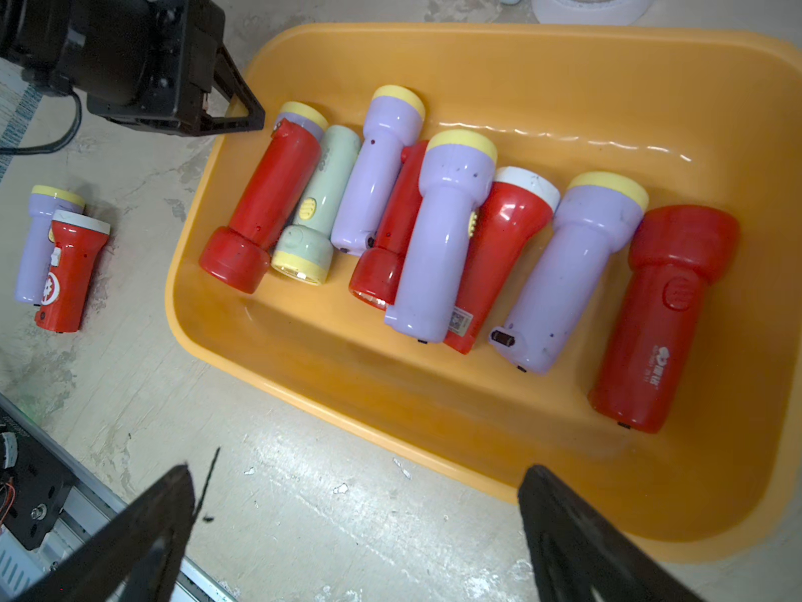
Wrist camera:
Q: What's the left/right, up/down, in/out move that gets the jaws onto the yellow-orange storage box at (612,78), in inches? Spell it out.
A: right six inches; up four inches; forward seven inches
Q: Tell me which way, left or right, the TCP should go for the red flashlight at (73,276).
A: left
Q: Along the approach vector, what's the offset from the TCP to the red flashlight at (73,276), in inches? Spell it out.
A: ten inches
